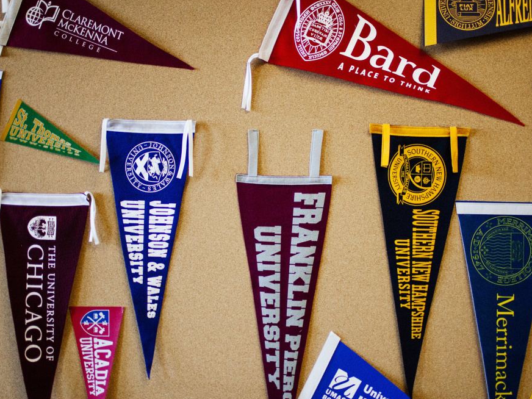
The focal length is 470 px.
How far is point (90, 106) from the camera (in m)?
1.093
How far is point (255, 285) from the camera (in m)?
1.080
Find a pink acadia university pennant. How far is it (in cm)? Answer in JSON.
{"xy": [96, 351], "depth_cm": 109.5}
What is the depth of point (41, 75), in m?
1.098
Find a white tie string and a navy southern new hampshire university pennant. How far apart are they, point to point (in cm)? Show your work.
White tie string: at (248, 84), depth: about 105.8 cm
Navy southern new hampshire university pennant: at (416, 219), depth: about 106.8 cm
Gap in the image plane: about 48.9 cm
Depth gap = 106.8 - 105.8 = 1.0 cm
Distance = sqrt(gap in the image plane^2 + depth gap^2) = sqrt(48.9^2 + 1.0^2) = 48.9 cm
